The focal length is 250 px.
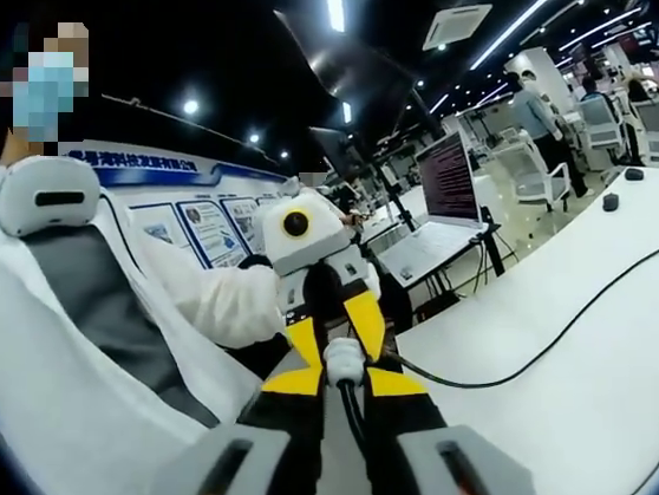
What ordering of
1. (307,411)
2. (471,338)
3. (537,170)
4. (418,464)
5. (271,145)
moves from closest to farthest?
1. (418,464)
2. (307,411)
3. (471,338)
4. (537,170)
5. (271,145)

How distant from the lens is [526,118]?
1.719m

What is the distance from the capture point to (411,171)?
183.97 inches

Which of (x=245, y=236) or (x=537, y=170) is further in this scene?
(x=245, y=236)

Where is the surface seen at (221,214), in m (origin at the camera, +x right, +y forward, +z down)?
(-1.203, 2.569, -0.373)

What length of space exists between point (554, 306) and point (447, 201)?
16.94 inches

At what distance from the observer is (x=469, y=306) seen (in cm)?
52.9

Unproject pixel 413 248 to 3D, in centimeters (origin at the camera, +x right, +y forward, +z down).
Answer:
(24.5, 69.6, 0.2)

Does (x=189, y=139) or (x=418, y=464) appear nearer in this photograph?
(x=418, y=464)

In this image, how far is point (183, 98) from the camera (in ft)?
6.633

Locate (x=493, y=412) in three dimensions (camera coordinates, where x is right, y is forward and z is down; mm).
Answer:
(241, 250, 248)

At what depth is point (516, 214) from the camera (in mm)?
2315

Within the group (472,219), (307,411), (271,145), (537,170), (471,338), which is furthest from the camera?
(271,145)

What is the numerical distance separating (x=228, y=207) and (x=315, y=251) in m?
2.866

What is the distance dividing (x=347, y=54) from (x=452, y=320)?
688 millimetres

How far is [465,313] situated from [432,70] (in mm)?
5015

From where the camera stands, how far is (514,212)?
241.2cm

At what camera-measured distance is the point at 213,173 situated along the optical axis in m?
2.808

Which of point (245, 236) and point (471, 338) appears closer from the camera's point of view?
point (471, 338)

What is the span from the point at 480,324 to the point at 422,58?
4447 millimetres

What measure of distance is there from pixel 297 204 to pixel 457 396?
0.393m

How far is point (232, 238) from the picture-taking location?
8.407 ft

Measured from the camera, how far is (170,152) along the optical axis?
7.265ft
